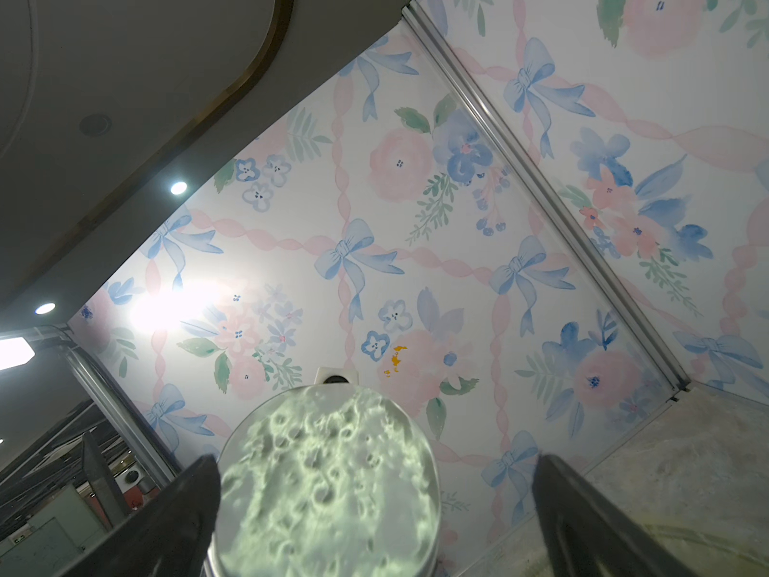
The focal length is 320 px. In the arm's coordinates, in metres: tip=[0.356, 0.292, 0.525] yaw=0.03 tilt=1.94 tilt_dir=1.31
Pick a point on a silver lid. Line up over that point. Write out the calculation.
Silver lid: pixel (328, 480)
Going straight down, the gripper lands at: (428, 533)
Offset right in the image ≈ -0.021 m
Offset up in the image ≈ 0.012 m
Image right, in the arm's axes = (cos(yaw), sin(yaw)) = (cos(0.03), sin(0.03)) = (1.000, 0.030)
Image up, in the arm's axes = (-sin(yaw), cos(yaw)) = (-0.030, 1.000)
Move = offset right * image right + offset up * image up = -0.021 * (1.000, 0.030) + 0.012 * (-0.030, 1.000) = (-0.021, 0.011) m
Target = tip + move = (0.356, 0.292) + (-0.021, 0.011) = (0.335, 0.303) m
Length of the move = sqrt((-0.021)^2 + 0.011^2) = 0.024 m
Already lined up (within 0.02 m)? 0.024 >= 0.02, so no
